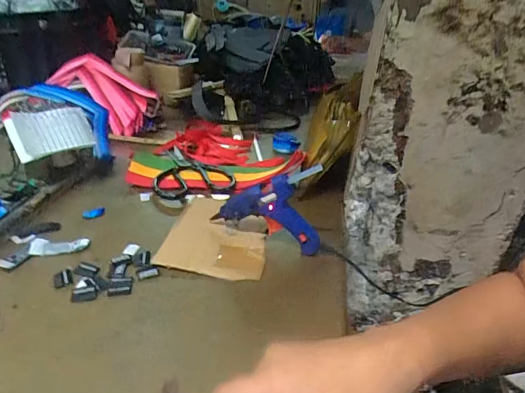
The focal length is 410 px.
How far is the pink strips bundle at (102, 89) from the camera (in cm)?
86.3
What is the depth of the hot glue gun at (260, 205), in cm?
51.5
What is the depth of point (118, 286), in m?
0.44
